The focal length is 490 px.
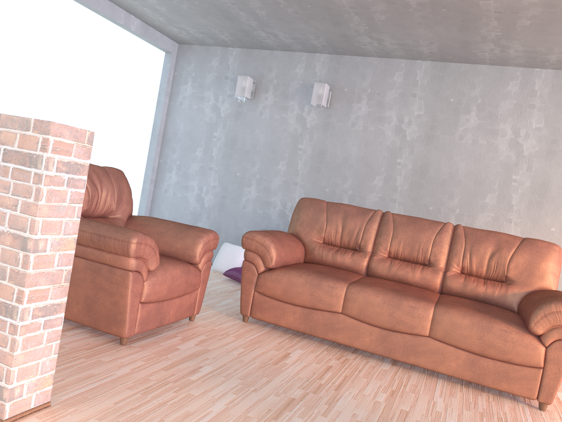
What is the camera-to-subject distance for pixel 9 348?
1.67 m

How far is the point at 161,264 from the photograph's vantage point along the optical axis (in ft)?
9.32

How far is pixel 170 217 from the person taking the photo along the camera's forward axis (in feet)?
18.9

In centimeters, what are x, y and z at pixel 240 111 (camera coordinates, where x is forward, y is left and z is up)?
(546, 46, 111)

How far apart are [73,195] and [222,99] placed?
3957mm

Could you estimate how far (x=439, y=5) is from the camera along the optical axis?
3.47 meters

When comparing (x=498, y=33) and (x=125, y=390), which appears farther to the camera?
(x=498, y=33)

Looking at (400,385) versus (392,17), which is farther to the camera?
(392,17)

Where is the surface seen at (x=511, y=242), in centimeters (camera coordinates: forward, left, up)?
(357, -169, -23)

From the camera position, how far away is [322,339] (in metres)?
3.41

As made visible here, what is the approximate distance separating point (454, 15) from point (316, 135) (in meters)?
1.89

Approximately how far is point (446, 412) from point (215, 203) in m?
3.62

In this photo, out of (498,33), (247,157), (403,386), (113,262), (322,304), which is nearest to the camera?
(113,262)

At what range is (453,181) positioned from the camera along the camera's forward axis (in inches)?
182

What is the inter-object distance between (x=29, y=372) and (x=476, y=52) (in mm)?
4129

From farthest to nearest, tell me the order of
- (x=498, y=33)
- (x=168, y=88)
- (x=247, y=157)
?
(x=168, y=88), (x=247, y=157), (x=498, y=33)

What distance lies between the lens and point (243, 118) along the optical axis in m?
5.45

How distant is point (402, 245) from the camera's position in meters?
3.75

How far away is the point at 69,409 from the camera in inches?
73.4

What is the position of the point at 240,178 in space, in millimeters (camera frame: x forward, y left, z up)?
(5438, 451, 365)

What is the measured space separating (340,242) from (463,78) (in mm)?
2068

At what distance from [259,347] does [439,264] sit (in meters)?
1.53
